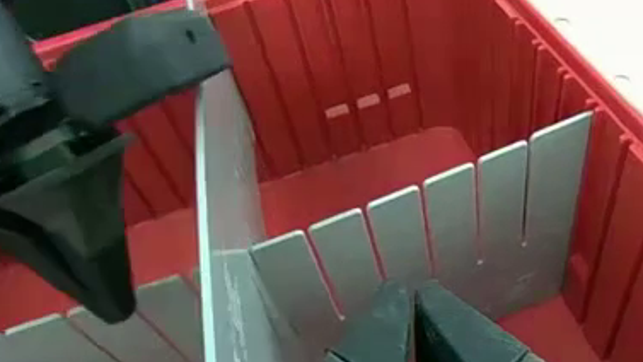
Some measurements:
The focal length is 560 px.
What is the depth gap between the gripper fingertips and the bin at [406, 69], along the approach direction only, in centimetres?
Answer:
Projected onto the approach axis, the distance from the fingertips to the bin at [406, 69] comes to 43.3 centimetres.
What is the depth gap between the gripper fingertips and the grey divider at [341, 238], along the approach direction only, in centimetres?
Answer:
Projected onto the approach axis, the distance from the fingertips to the grey divider at [341, 238] comes to 17.5 centimetres.
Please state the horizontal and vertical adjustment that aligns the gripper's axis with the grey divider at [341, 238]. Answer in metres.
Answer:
The sideways and vertical offset from the gripper's axis to the grey divider at [341, 238] is 0.020 metres left and 0.061 metres down.
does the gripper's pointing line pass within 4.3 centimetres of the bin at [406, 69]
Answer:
yes
